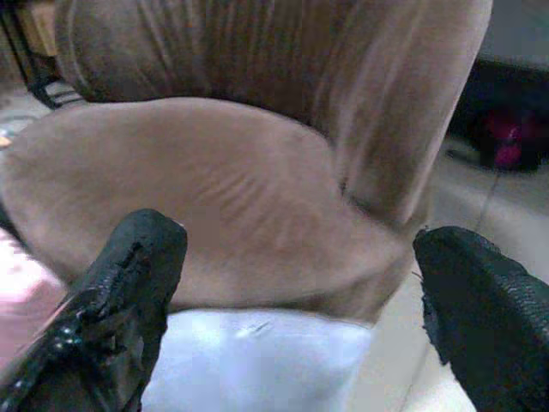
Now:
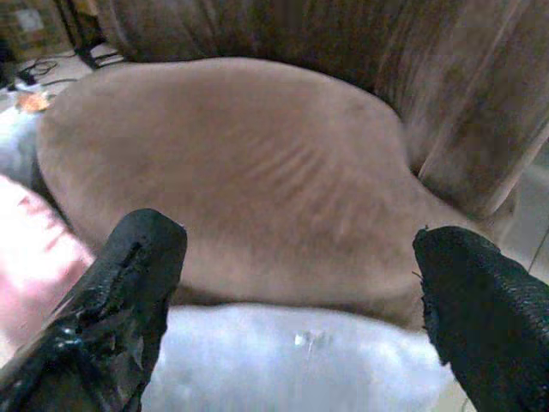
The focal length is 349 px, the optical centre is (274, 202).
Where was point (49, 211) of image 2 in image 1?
[12, 241]
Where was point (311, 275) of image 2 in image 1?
[255, 279]
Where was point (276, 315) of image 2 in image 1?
[225, 313]
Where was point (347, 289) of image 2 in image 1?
[285, 289]
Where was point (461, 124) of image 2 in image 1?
[369, 152]
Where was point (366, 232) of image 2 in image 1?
[300, 242]
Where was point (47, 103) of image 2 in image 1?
[6, 140]
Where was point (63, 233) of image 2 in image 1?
[28, 258]
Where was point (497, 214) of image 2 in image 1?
[408, 223]
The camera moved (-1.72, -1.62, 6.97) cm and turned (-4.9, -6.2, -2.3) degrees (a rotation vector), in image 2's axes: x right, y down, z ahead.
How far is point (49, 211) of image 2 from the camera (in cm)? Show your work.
Same point in image 1: (12, 241)
Lens distortion: small
With the camera's turn undone = (12, 241) rotated by (4.9, 6.2, 2.3) degrees = (67, 200)
Parallax in x = 67 − 49 = 18 px
Pixels from centre = 67 − 274 = -207 px
Depth = (focal length × move right − pixels from centre × move ahead) / parallax = (349 × (-1.72) − (-207) × 6.97) / 18 = (-600.28 − (-1442.79)) / 18 = 842.51 / 18 = 46.8 cm
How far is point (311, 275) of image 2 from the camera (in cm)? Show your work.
Same point in image 1: (255, 279)
Lens distortion: small
With the camera's turn undone = (255, 279) rotated by (4.9, 6.2, 2.3) degrees = (290, 248)
Parallax in y = 248 − 275 = -27 px
Pixels from centre = 248 − 202 = 46 px
Depth = (focal length × move down − pixels from centre × move ahead) / parallax = (349 × (-1.62) − 46 × 6.97) / (-27) = (-565.38 − 320.62) / (-27) = -886 / (-27) = 32.8 cm
